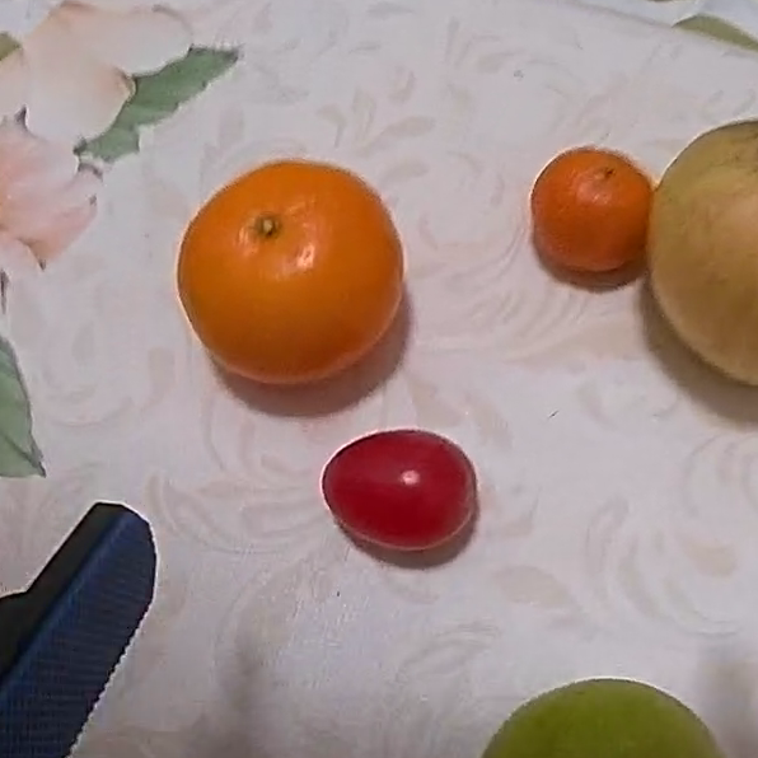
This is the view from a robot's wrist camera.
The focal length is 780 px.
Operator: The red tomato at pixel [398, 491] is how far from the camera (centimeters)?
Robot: 16.7 centimeters
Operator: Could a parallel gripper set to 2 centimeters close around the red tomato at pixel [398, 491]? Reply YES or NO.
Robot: NO
